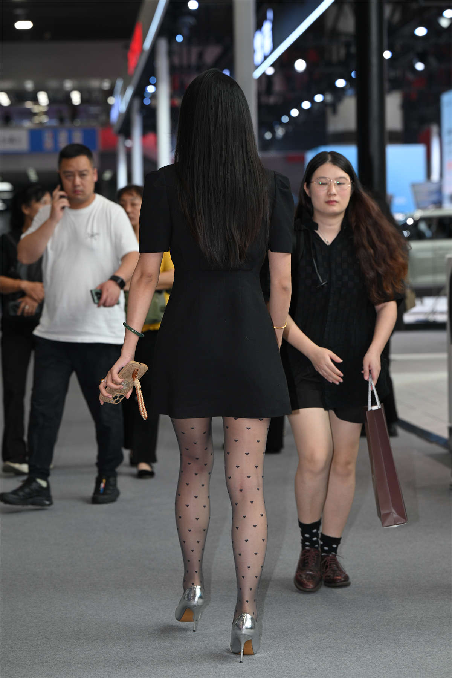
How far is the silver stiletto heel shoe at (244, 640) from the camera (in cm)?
529.0
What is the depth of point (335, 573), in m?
6.550
